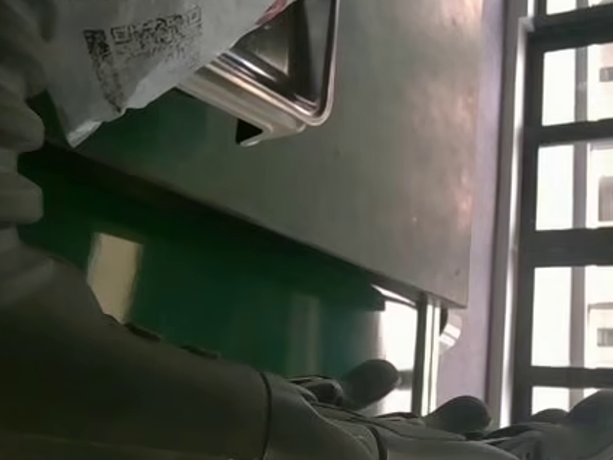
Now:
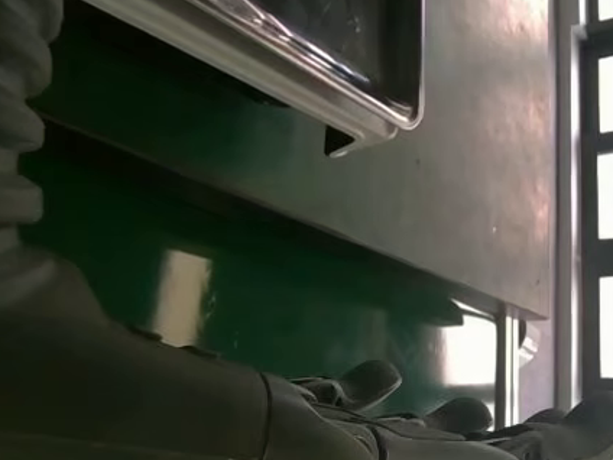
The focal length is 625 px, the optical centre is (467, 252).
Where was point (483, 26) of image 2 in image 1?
[413, 20]
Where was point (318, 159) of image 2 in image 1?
[230, 147]
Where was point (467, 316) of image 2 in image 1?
[390, 302]
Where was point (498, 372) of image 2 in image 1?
[416, 358]
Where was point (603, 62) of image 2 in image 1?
[549, 56]
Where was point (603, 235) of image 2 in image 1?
[540, 226]
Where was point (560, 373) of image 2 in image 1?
[492, 361]
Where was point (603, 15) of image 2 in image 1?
[551, 9]
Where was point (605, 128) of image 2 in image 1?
[547, 121]
